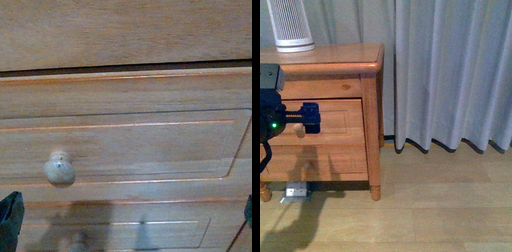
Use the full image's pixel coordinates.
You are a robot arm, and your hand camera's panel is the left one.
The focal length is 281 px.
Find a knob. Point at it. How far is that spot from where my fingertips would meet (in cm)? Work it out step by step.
Where the fingertips would meet: pixel (133, 204), depth: about 10.2 cm
Knob: pixel (58, 169), depth: about 23.9 cm
Forward = object depth - fingertip depth = 23.9 - 10.2 = 13.7 cm
Right of the fingertips: about -5.2 cm
Down from the fingertips: about -0.1 cm
Total distance = sqrt(forward^2 + right^2 + down^2) = sqrt(13.7^2 + (-5.2)^2 + (-0.1)^2) = 14.7 cm
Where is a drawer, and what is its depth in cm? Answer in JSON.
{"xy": [151, 142], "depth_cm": 22.6}
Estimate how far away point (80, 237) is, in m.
0.333
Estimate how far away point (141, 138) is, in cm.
22.3
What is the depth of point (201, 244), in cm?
35.6
